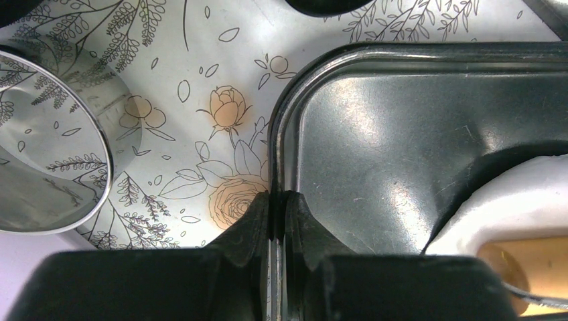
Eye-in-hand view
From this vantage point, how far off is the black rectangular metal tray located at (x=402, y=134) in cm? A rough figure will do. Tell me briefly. Estimated at 14 centimetres.
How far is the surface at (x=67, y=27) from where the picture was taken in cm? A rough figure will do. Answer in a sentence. It's roughly 11 centimetres from the lens.
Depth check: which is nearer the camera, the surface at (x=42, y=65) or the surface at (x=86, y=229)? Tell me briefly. Closer: the surface at (x=42, y=65)
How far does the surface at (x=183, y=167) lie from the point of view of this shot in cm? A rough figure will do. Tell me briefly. Around 14 centimetres.
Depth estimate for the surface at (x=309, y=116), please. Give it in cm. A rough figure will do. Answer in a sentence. Its depth is about 13 centimetres.
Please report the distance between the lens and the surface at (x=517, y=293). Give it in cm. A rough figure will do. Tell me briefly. Estimated at 15 centimetres.
